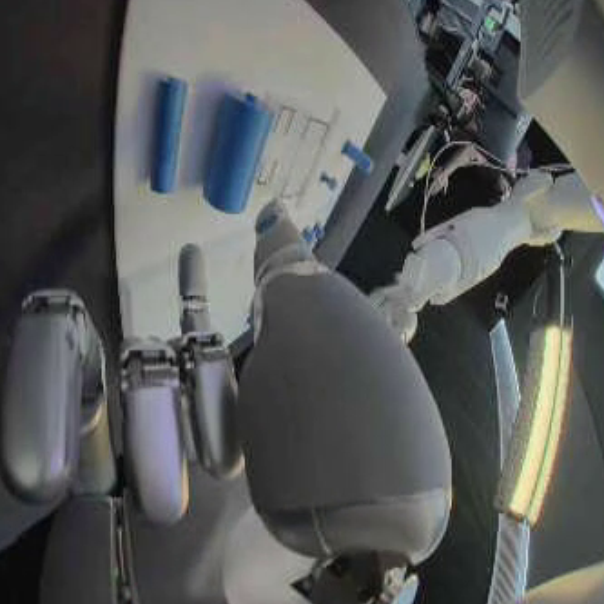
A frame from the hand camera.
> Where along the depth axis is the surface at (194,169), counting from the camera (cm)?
14 centimetres.
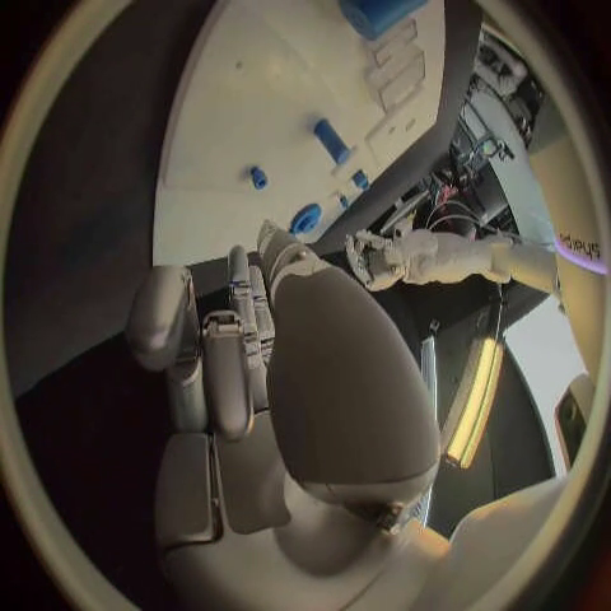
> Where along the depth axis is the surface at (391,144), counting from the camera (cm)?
23 centimetres.
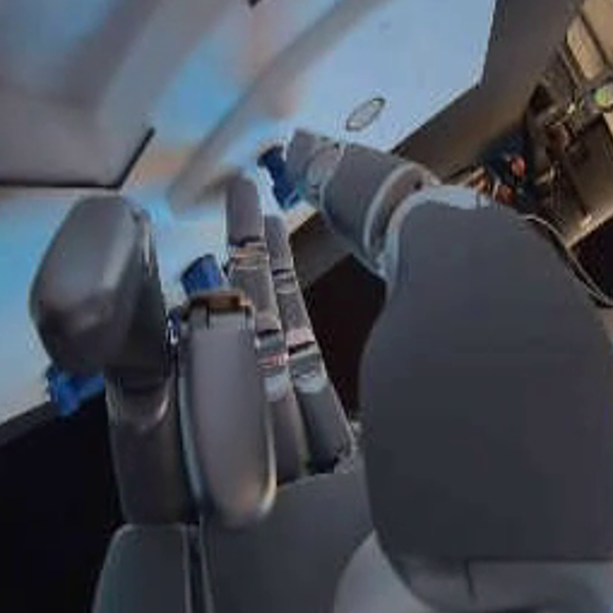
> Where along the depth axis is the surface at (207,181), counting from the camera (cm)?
13 centimetres.
